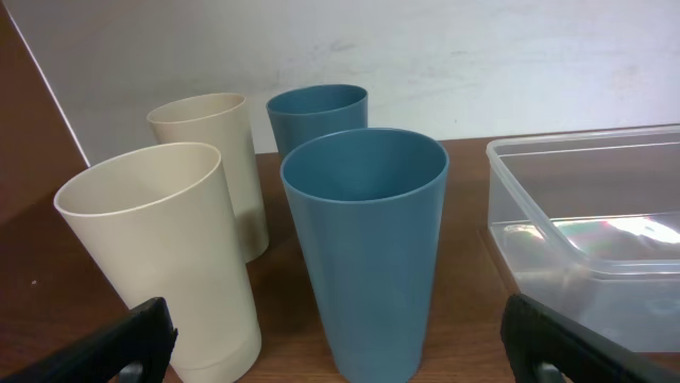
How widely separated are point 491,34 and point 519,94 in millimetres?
111

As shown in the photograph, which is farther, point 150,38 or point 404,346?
point 150,38

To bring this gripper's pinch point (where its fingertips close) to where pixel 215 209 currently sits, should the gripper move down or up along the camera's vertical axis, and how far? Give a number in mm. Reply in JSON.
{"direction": "up", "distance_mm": 24}

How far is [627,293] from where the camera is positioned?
8.25 inches

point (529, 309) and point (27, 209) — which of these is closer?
point (529, 309)

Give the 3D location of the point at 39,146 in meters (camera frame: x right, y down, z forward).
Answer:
(-0.512, -0.078, 0.579)

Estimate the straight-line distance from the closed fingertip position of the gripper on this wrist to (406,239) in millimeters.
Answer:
82

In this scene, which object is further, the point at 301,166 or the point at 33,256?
the point at 33,256

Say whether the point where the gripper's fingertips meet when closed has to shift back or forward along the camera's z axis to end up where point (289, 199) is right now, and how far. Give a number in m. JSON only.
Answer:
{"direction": "forward", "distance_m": 0.083}

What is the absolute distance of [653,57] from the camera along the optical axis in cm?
53.2

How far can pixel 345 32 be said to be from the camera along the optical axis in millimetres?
536

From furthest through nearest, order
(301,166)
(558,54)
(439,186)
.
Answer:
(558,54)
(301,166)
(439,186)

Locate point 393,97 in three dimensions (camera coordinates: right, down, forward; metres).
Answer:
(0.089, -0.161, 0.584)

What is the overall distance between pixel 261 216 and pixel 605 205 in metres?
0.374

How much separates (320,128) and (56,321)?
0.321m

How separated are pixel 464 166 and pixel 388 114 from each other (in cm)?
16.3

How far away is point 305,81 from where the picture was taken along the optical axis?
57.7 cm

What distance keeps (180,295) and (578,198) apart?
391 millimetres

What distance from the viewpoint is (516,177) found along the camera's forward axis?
35.6 cm

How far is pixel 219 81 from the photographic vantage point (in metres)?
0.584

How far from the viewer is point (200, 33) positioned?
1.796ft

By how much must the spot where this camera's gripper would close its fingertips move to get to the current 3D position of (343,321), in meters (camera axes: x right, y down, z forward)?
(0.002, 0.045, 0.114)

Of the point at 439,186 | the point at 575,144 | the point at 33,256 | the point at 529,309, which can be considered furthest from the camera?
the point at 33,256

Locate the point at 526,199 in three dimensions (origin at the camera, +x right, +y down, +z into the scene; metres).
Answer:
(0.142, 0.005, 0.263)

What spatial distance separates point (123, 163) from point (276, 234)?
0.213 m

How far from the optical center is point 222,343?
0.238m

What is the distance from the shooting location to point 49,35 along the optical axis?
56.0 centimetres
